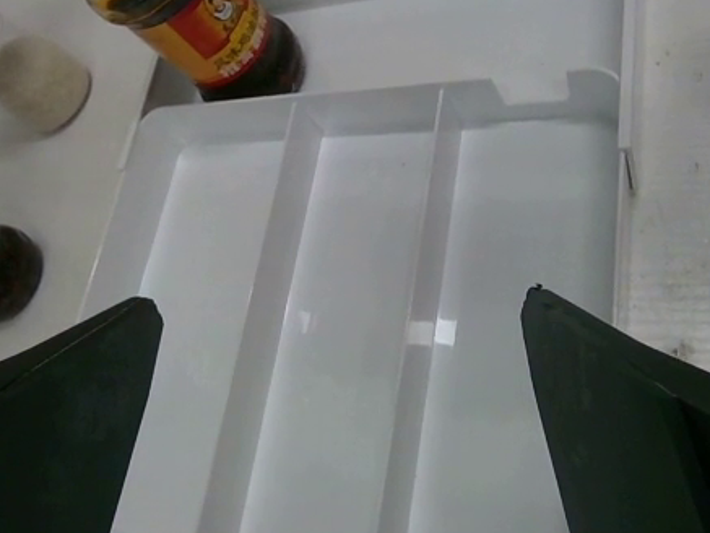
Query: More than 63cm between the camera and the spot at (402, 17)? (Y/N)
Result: N
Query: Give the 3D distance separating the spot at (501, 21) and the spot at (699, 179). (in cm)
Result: About 13.0cm.
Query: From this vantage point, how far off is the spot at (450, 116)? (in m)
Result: It's roughly 0.299m from the lens.
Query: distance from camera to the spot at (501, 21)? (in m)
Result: 0.327m from the camera.
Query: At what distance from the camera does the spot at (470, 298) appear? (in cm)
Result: 28.8cm.
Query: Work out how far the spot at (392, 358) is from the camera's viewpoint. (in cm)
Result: Around 29.6cm.
